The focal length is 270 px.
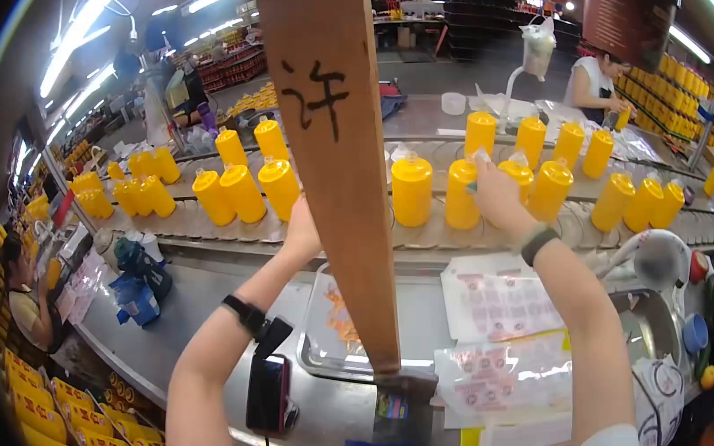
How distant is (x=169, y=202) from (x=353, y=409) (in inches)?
37.16

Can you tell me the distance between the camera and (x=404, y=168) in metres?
0.61

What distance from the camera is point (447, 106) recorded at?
1086mm

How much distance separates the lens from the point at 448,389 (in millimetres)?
386

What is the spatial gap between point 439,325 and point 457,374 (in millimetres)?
102

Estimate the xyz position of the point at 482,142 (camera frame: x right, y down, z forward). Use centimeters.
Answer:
(35.6, -23.5, 70.1)

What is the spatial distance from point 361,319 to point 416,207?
431 mm

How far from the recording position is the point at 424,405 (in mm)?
381

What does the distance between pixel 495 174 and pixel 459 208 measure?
15.2 centimetres

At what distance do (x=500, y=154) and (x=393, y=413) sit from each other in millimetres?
847

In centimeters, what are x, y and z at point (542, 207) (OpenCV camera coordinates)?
(44.4, -3.9, 54.6)

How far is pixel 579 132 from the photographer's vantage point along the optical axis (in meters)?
0.62

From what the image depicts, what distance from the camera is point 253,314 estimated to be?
321 millimetres

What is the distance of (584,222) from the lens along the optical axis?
1.902ft

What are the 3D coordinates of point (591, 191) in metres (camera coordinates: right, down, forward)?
(0.979, -0.137, 0.824)

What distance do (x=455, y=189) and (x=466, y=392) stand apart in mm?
417

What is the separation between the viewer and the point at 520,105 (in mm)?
1156

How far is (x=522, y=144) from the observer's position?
673 millimetres
